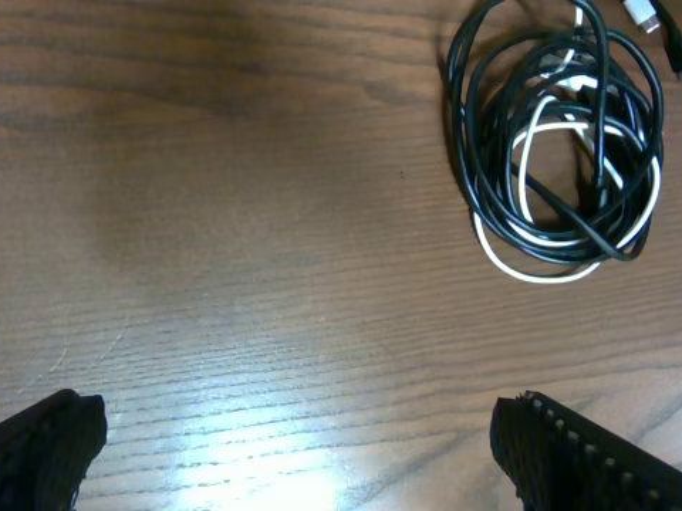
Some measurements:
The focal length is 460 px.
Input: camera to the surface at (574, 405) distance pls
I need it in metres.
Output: 0.285 m
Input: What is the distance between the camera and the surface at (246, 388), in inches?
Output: 8.8 in
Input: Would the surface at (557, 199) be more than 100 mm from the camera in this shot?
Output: Yes
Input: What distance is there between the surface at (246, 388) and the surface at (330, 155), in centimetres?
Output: 12.3 cm
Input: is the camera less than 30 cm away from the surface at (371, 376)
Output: Yes
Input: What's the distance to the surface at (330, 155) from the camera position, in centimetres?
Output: 23.3 cm
